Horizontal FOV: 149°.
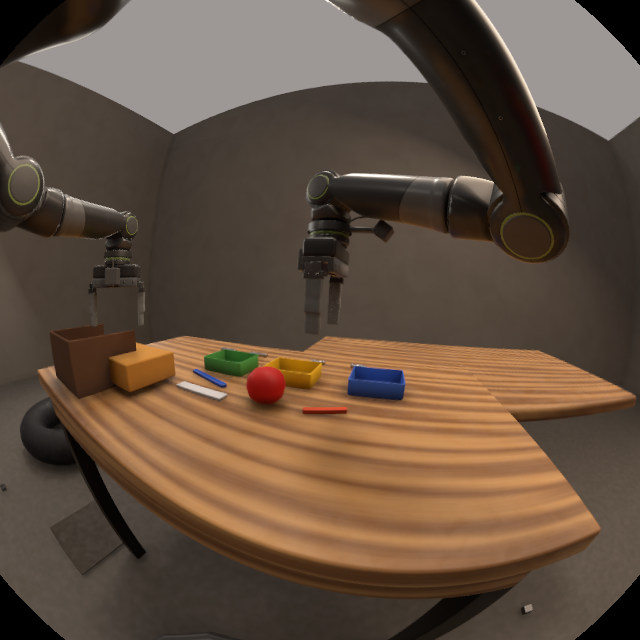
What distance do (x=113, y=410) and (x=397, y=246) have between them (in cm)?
278.7

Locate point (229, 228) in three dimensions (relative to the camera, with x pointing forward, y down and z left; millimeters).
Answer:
(3147, -1288, 1273)

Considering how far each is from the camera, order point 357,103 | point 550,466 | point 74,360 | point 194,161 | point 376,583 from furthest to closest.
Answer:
1. point 194,161
2. point 357,103
3. point 74,360
4. point 550,466
5. point 376,583

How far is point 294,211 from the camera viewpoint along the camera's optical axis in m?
2.88

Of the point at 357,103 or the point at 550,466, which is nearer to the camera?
the point at 550,466

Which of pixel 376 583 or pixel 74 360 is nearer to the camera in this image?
pixel 376 583

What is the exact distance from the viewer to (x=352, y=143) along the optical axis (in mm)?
2579

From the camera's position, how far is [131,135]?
8.145 ft

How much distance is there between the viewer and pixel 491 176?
155 mm

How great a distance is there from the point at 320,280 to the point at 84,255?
409.1 cm

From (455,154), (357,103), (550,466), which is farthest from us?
(357,103)

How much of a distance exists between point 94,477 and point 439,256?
315.3cm

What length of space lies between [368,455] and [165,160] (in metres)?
5.46

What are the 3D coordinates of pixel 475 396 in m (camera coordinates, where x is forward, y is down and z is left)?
(0.468, 0.175, -0.356)

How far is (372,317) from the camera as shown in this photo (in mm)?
2760

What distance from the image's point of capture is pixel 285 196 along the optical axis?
2886 mm

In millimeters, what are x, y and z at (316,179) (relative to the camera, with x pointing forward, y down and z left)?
(335, -215, 5)

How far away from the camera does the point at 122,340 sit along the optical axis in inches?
16.86

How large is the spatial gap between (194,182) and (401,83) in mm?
3596

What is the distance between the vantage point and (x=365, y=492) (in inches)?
8.80

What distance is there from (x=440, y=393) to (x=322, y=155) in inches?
125.47

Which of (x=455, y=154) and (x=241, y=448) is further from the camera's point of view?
(x=455, y=154)

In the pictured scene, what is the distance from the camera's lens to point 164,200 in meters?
3.48
